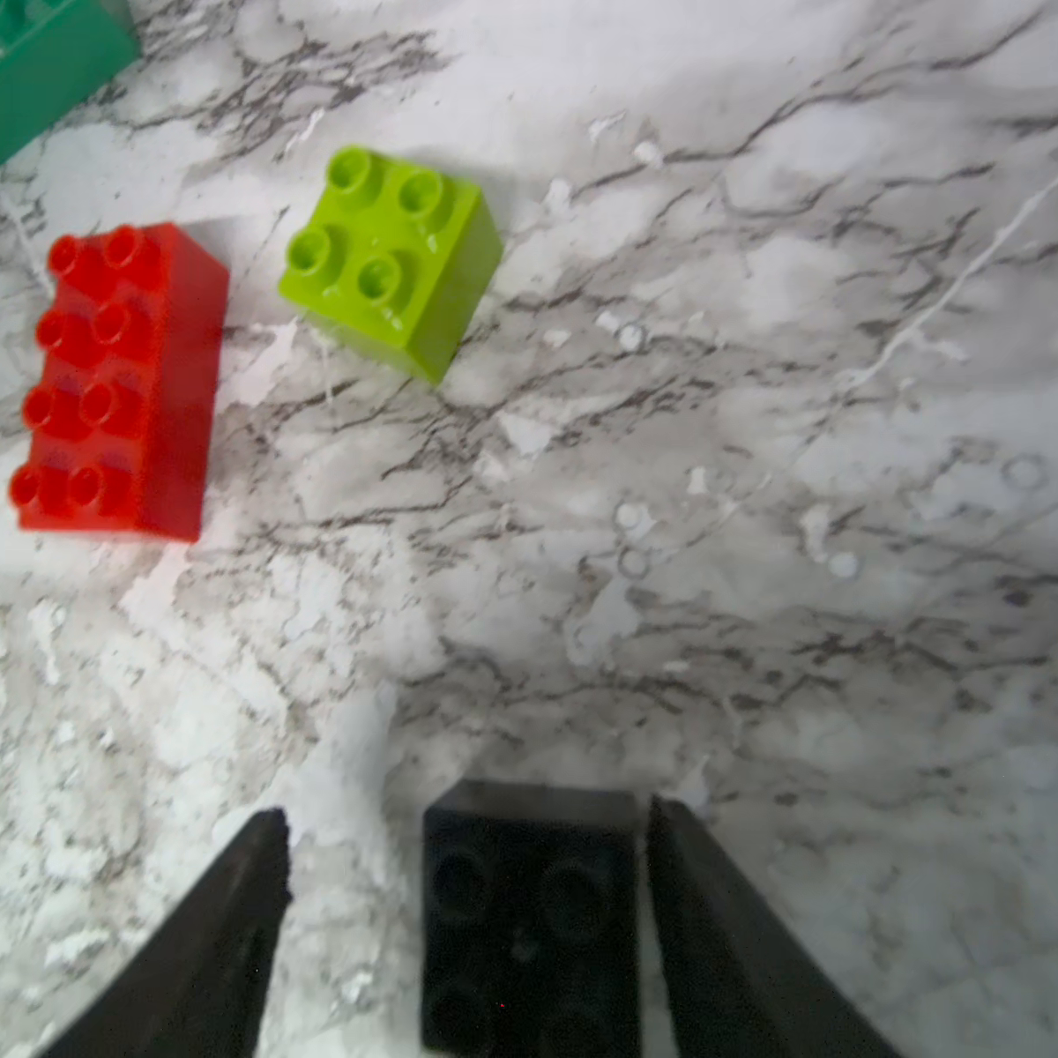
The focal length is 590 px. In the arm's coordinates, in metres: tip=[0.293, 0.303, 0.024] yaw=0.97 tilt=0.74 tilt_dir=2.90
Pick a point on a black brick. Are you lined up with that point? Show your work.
Black brick: at (533, 908)
Where the gripper would land if lowered straight down: (467, 850)
Gap right in the image ≈ 0.011 m
Gap up in the image ≈ -0.004 m
Image right, in the arm's axes = (cos(yaw), sin(yaw)) = (cos(0.97), sin(0.97)) = (0.565, 0.825)
Image up, in the arm's axes = (-sin(yaw), cos(yaw)) = (-0.825, 0.565)
Move = gap right × image right + gap up × image up = 0.011 × (0.565, 0.825) + (-0.004) × (-0.825, 0.565) = (0.010, 0.007) m
Target = tip + move = (0.293, 0.303) + (0.010, 0.007) = (0.303, 0.310) m
Distance to move = √(0.010² + 0.007²) = 0.012 m
Lined up (within 0.02 m)? 0.012 < 0.02, so yes
